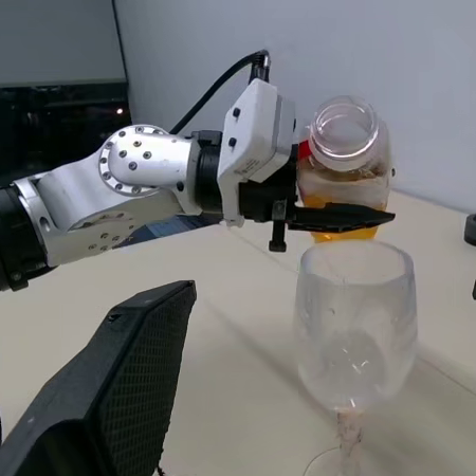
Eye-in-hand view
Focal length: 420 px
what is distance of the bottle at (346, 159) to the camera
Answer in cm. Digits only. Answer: 25.8
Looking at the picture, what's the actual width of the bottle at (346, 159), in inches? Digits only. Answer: 2.3
